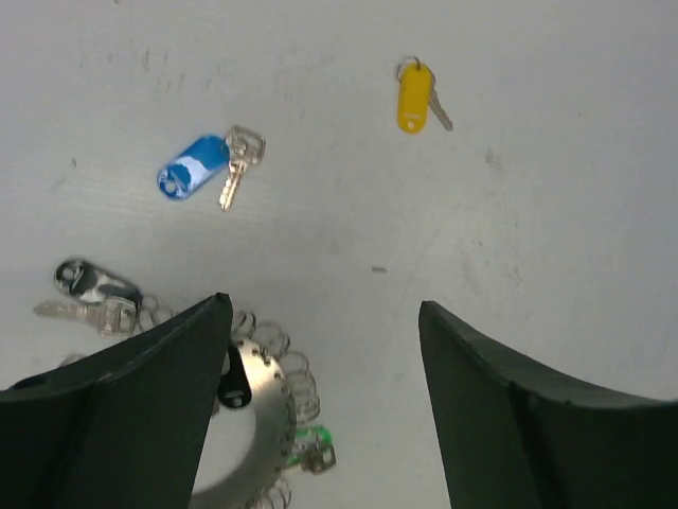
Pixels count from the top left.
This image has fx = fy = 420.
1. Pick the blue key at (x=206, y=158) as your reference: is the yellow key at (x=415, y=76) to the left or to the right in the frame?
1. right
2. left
1
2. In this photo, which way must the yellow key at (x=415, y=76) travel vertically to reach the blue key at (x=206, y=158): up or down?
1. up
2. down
2
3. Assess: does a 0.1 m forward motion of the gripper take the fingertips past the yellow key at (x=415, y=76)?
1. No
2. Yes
1
